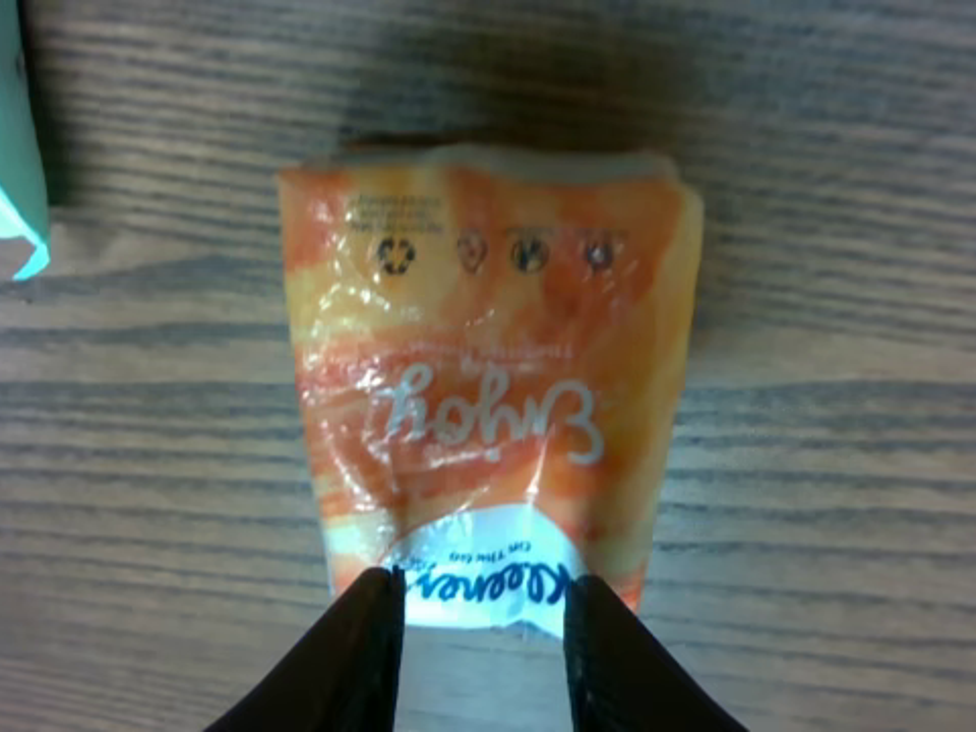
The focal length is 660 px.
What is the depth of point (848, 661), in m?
0.13
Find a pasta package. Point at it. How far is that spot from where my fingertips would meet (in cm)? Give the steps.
Where the fingertips would meet: at (482, 605), depth ≈ 9.5 cm
Pasta package: at (493, 263), depth ≈ 8.3 cm
Forward = object depth - fingertip depth = 8.3 - 9.5 = -1.2 cm
Right of the fingertips ≈ 0.1 cm
Down from the fingertips ≈ -4.7 cm
Total distance = sqrt(forward^2 + right^2 + down^2) = sqrt((-1.2)^2 + 0.1^2 + (-4.7)^2) = 4.9 cm
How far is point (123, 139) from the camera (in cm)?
10.6
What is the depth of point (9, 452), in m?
0.14
